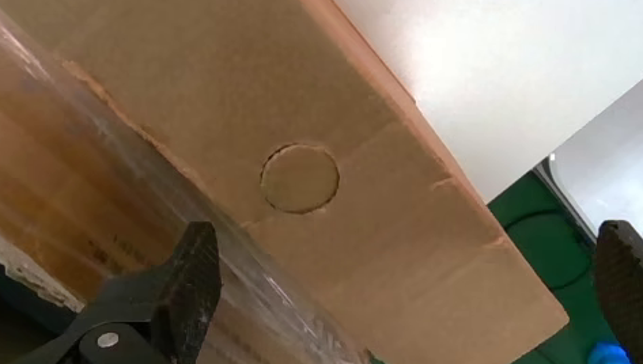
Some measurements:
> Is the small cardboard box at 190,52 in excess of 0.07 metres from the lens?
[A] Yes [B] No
A
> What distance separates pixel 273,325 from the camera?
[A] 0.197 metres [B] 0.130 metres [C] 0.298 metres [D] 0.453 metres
C
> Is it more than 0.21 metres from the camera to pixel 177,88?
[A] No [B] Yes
A
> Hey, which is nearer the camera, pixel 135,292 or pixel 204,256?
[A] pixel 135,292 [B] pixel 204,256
A
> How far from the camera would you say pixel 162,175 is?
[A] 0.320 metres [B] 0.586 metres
A
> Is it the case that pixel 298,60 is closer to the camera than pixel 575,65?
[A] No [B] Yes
B
